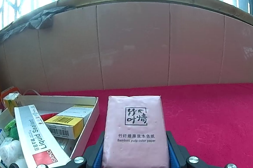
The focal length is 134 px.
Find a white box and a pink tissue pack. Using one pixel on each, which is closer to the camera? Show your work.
White box: pixel (92, 113), depth ≈ 21.3 cm
Pink tissue pack: pixel (135, 133), depth ≈ 8.8 cm
Depths: 8.8 < 21.3
Closer: pink tissue pack
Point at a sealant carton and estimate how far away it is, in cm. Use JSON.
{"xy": [37, 137], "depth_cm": 10.9}
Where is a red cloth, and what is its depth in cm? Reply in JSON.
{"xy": [213, 122], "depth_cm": 23.0}
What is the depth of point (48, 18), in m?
0.254
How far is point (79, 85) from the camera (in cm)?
37.4
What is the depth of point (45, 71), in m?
0.342
